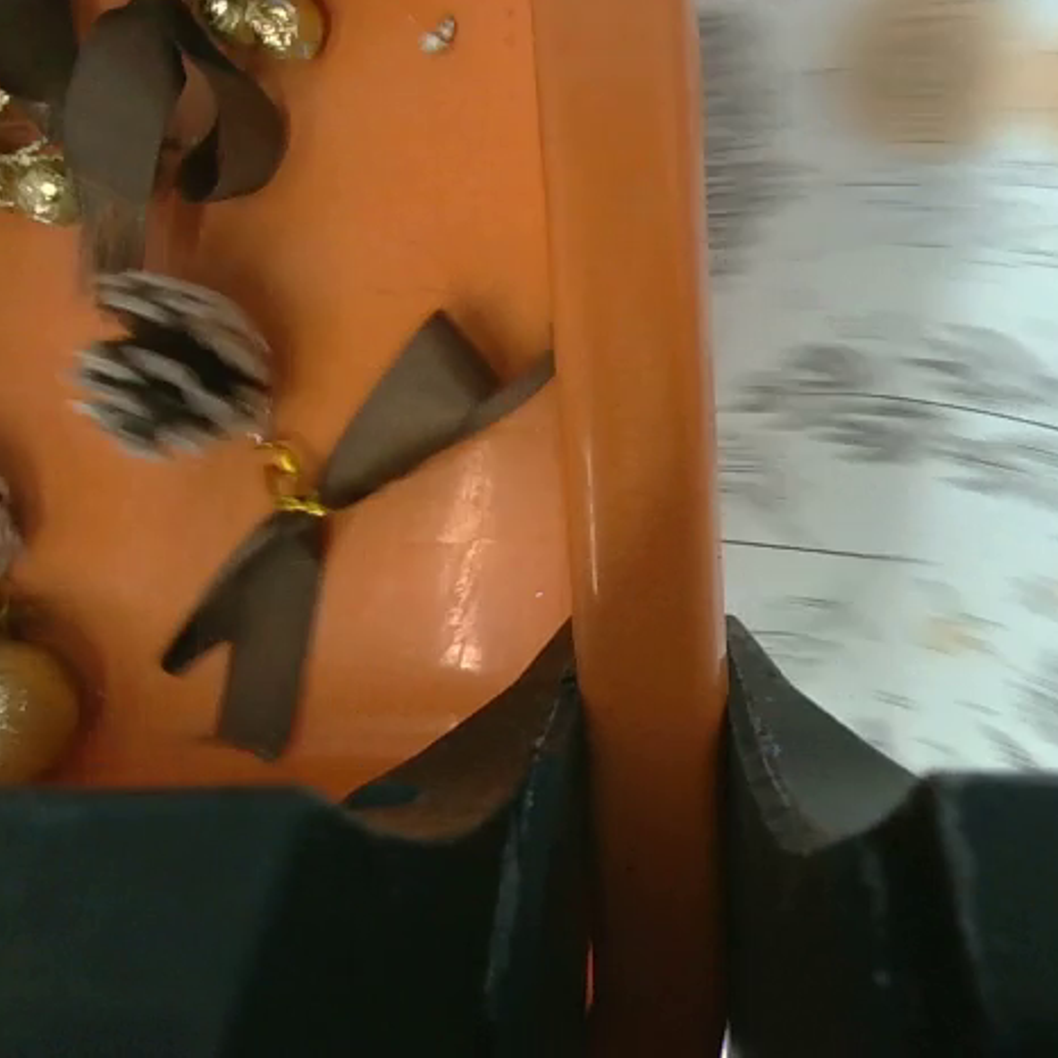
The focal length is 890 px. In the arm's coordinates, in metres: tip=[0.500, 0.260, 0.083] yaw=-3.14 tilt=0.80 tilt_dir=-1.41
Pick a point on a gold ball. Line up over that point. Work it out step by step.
Gold ball: at (1, 695)
Where the gripper would land: (698, 580)
Gap right in the image ≈ -0.161 m
Gap up in the image ≈ -0.026 m
Image right, in the arm's axes = (cos(yaw), sin(yaw)) = (cos(-3.14), sin(-3.14)) = (-1.000, -0.002)
Image up, in the arm's axes = (-sin(yaw), cos(yaw)) = (0.002, -1.000)
Move = gap right × image right + gap up × image up = -0.161 × (-1.000, -0.002) + (-0.026) × (0.002, -1.000) = (0.161, 0.026) m
Target = tip + move = (0.500, 0.260) + (0.161, 0.026) = (0.661, 0.286) m
Distance to move = √(0.161² + 0.026²) = 0.163 m
Lined up to begin with (within 0.02 m)? 0.163 ≥ 0.02, so no
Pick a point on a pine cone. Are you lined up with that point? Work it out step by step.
Pine cone: at (171, 387)
Where the gripper would land: (698, 580)
Gap right in the image ≈ -0.109 m
Gap up in the image ≈ 0.046 m
Image right, in the arm's axes = (cos(yaw), sin(yaw)) = (cos(-3.14), sin(-3.14)) = (-1.000, -0.002)
Image up, in the arm's axes = (-sin(yaw), cos(yaw)) = (0.002, -1.000)
Move = gap right × image right + gap up × image up = -0.109 × (-1.000, -0.002) + 0.046 × (0.002, -1.000) = (0.109, -0.046) m
Target = tip + move = (0.500, 0.260) + (0.109, -0.046) = (0.609, 0.214) m
Distance to move = √(0.109² + (-0.046)²) = 0.118 m
Lined up (within 0.02 m)? 0.118 ≥ 0.02, so no
